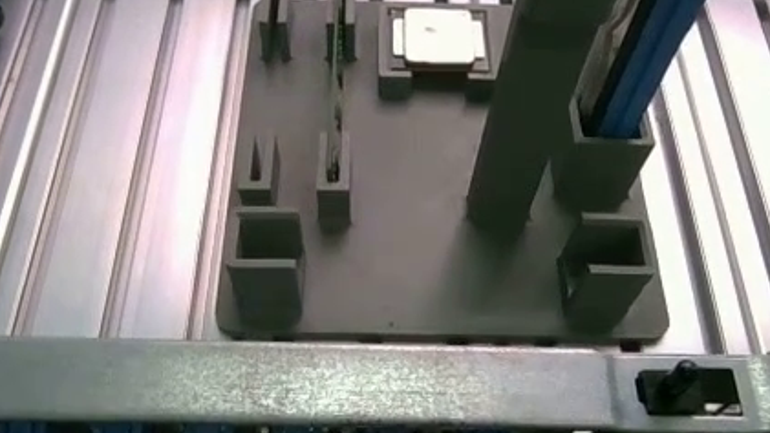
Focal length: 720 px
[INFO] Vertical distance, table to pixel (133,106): 0.0 inches
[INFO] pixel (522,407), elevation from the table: 6.8 inches
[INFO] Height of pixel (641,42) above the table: 3.8 inches
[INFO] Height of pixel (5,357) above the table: 6.8 inches
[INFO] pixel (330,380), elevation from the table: 6.8 inches
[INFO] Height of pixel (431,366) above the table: 6.8 inches
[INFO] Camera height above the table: 11.7 inches
